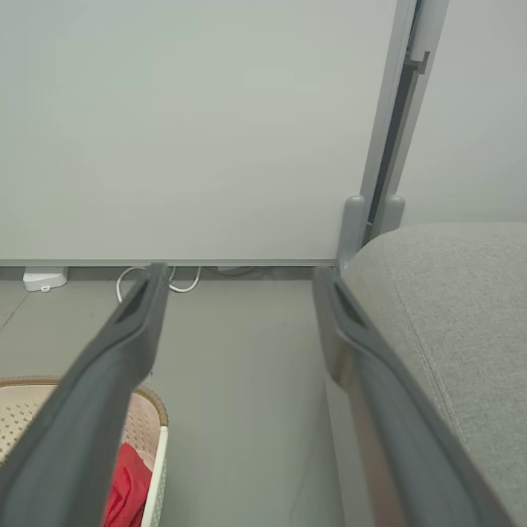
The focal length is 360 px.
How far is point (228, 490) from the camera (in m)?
0.519
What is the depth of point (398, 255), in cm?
40.6
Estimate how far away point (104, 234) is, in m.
0.784
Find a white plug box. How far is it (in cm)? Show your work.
Pixel: (42, 278)
Edge pixels: (23, 280), (66, 279)
Apparent size = √((66 - 23)² + (280 - 279)²) = 43 px
True size ≈ 9.5 cm
Depth = focal length × true size / apparent size = 360 × 9.5 / 43 = 79.5 cm
